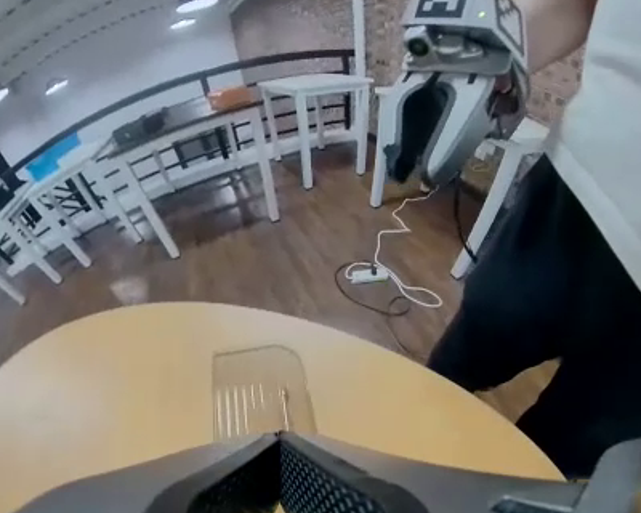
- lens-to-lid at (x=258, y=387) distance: 18.7cm
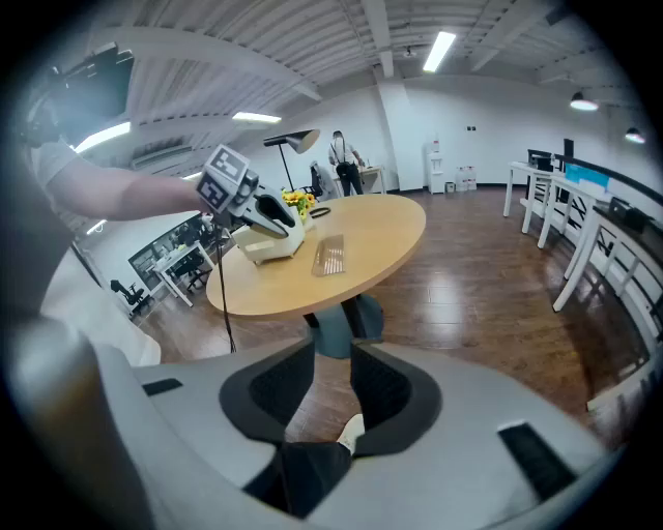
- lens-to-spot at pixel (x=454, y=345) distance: 67.9cm
